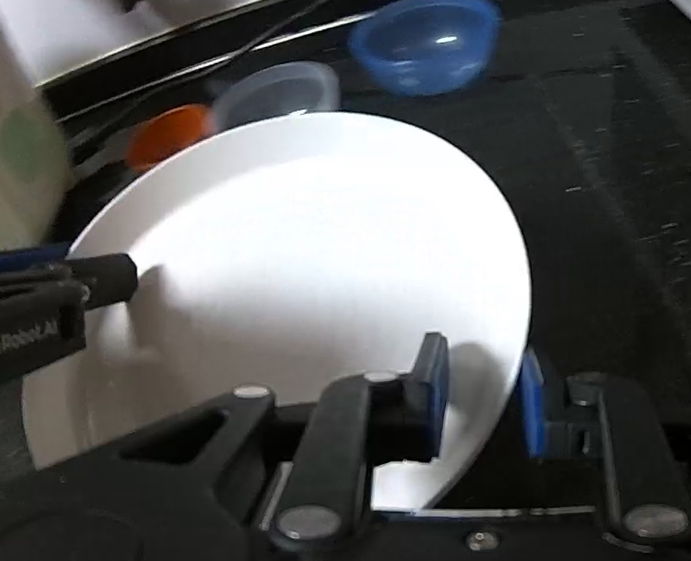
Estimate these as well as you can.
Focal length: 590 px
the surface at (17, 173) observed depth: 37.4 cm
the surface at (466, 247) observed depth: 17.6 cm
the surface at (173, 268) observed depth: 22.2 cm
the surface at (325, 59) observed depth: 48.2 cm
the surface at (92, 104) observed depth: 57.6 cm
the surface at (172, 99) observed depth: 51.0 cm
